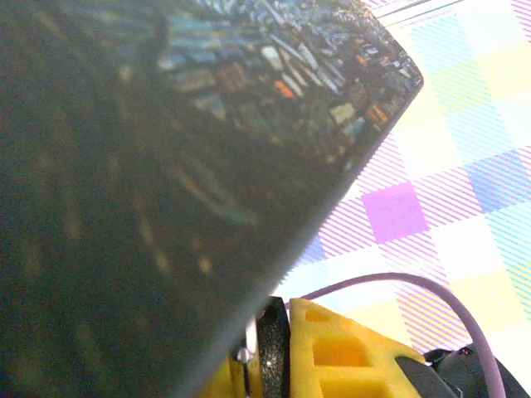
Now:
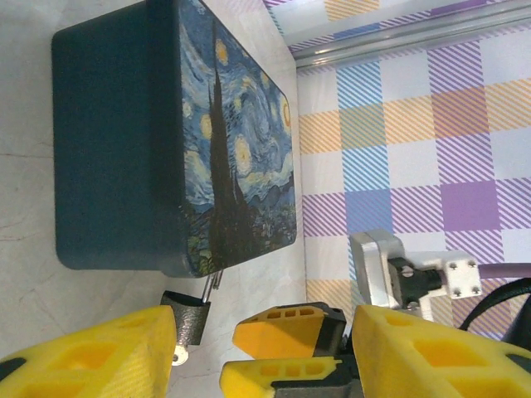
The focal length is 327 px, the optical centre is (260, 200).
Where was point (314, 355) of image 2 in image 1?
out of view
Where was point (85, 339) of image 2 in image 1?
on the gripper
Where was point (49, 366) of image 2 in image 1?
on the gripper
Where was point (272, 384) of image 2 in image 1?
out of view
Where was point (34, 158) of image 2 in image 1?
out of view
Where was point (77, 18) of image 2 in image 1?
out of view
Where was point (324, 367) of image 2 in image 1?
out of view
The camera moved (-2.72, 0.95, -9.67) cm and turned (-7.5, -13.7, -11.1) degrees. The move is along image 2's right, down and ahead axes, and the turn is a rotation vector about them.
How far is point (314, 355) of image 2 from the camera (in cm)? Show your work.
Match in image 1: out of view, so can't triangulate
Depth ≈ 22.2 cm
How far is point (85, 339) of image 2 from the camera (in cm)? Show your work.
Match in image 1: it moves with the camera, so can't triangulate
Depth ≈ 7.0 cm
